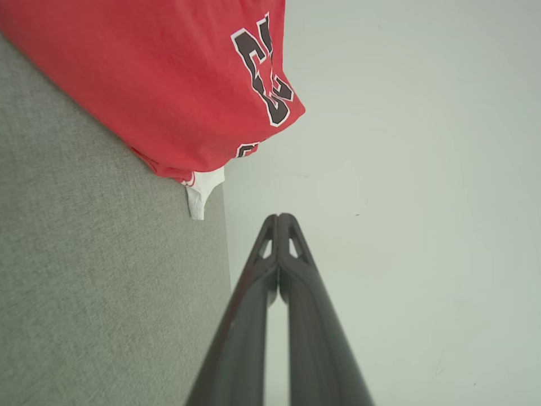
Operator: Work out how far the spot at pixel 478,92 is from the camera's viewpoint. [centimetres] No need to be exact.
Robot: approx. 52 cm
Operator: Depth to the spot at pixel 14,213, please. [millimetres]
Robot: approx. 125 mm
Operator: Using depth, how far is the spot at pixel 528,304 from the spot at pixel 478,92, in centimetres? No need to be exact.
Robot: approx. 51 cm
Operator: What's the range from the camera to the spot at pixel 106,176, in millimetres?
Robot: approx. 183 mm
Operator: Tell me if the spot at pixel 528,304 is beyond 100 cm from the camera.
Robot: no
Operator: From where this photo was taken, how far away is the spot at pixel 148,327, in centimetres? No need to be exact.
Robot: approx. 22 cm
